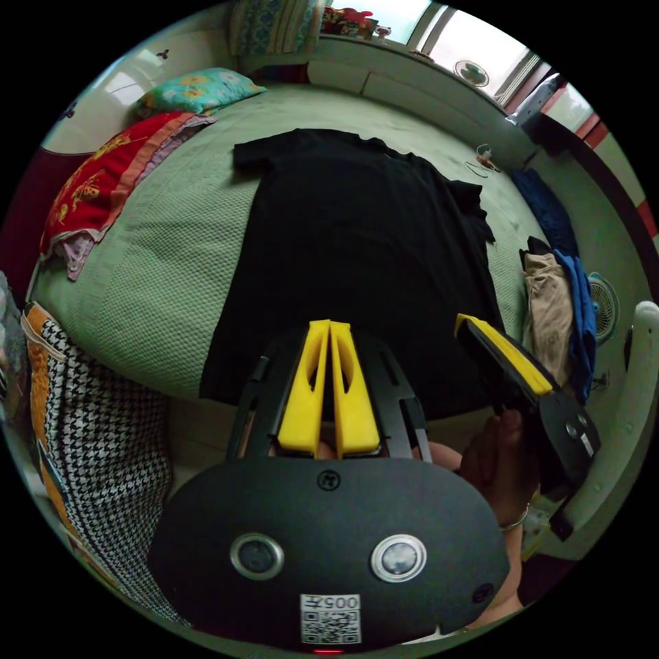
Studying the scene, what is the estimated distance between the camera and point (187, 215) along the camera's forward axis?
0.306 m

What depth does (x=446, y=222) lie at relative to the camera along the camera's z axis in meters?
0.436

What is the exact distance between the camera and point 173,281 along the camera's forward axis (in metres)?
0.295

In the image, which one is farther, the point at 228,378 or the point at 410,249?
the point at 410,249

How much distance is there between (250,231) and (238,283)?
0.368ft

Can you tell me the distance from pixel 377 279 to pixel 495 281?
411 millimetres

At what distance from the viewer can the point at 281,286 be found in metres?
0.326

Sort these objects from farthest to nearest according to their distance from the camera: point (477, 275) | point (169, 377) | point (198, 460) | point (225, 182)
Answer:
point (198, 460) → point (477, 275) → point (225, 182) → point (169, 377)

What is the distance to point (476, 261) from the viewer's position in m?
0.423

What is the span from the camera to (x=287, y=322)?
319 mm

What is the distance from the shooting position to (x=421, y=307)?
369 millimetres

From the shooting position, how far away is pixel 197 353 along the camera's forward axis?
0.946 ft

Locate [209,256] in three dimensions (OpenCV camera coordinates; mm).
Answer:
(-238, -152, 312)

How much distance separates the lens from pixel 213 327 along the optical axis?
0.298 meters

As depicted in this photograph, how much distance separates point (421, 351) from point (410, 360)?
0.031 meters

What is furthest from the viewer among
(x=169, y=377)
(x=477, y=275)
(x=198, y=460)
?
(x=198, y=460)

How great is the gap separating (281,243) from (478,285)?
497 millimetres

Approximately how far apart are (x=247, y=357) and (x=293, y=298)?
127 mm

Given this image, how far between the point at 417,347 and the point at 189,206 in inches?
23.16

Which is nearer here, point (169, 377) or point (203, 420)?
point (169, 377)

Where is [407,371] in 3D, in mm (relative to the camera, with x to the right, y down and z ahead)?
(141, 69, 344)

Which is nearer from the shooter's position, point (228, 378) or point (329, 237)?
point (228, 378)

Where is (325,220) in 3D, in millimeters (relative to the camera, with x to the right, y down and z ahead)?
(-15, -238, 360)
